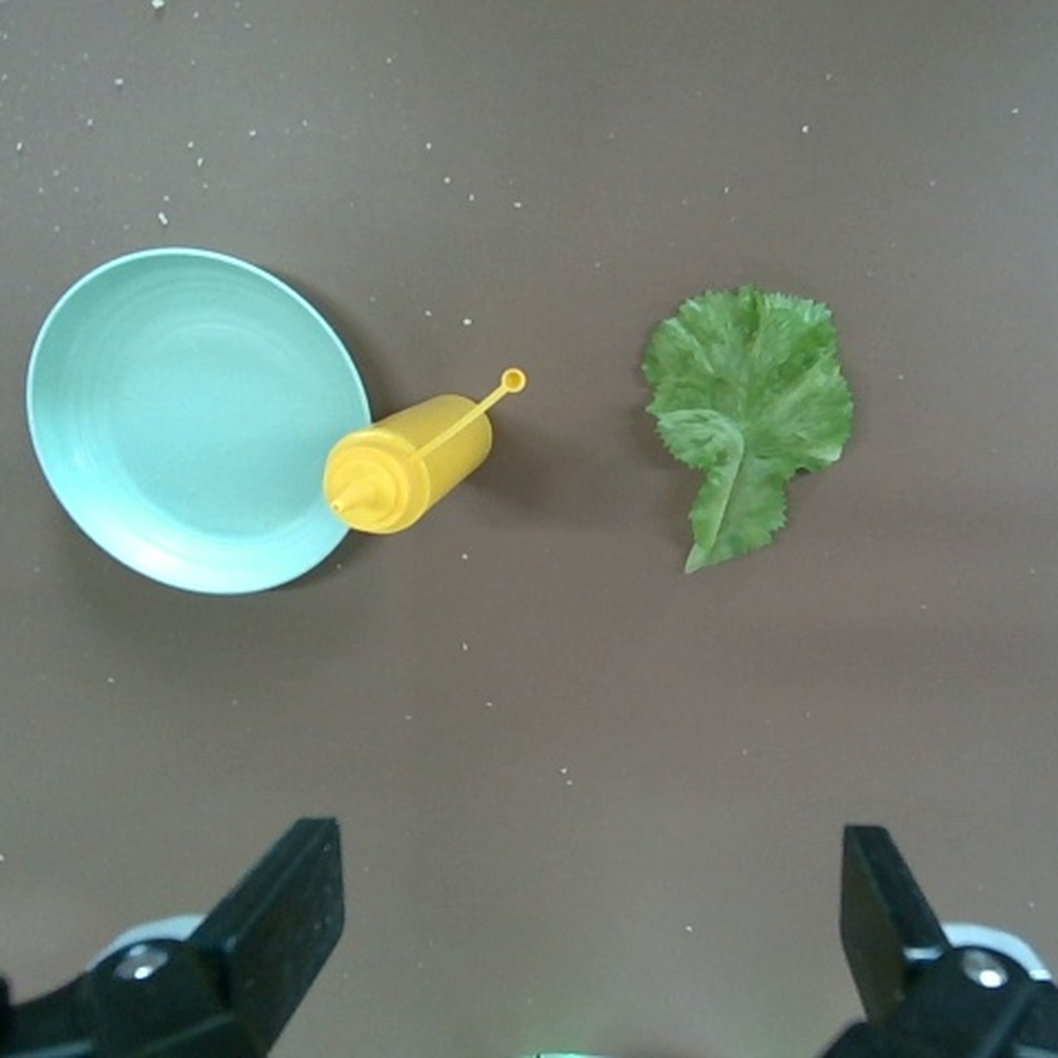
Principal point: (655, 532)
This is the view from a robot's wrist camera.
pos of the bottle relative to cam, x right, y down, z forward, in metres Answer: (-0.105, -0.031, 0.369)
Taking the camera as the origin, where is the lettuce leaf? Express it as x, y, z in metres along x right, y down, z forward. Answer: (0.053, -0.069, 0.493)
